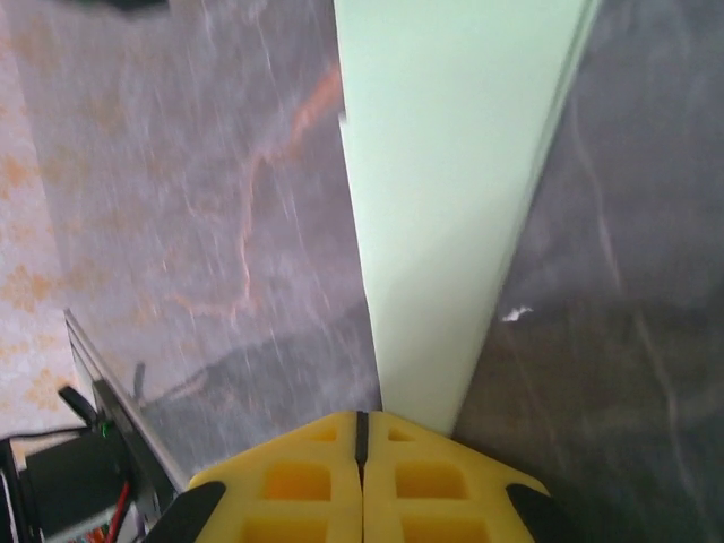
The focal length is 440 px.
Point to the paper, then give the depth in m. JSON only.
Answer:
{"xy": [453, 170], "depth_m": 0.067}

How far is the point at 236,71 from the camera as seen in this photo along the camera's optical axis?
11.2cm

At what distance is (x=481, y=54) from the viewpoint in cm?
6.0

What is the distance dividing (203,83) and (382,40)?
0.08 m

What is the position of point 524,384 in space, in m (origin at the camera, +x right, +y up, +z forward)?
(0.024, -0.017, 0.066)

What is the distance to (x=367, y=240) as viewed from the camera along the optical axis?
86 mm

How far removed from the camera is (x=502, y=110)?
0.194 feet

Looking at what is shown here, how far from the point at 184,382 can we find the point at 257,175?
0.13m

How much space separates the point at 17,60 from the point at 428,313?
56.1 cm

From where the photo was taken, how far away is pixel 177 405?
225mm

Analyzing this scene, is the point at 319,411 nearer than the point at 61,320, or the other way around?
the point at 319,411

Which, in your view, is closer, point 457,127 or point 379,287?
point 457,127

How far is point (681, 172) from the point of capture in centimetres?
4.6

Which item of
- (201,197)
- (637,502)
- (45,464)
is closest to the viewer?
(637,502)

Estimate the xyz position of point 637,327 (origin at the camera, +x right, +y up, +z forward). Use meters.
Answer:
(0.032, -0.007, 0.052)

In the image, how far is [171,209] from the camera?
17.2 cm

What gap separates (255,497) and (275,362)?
0.07 m

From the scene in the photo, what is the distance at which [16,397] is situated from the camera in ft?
1.85
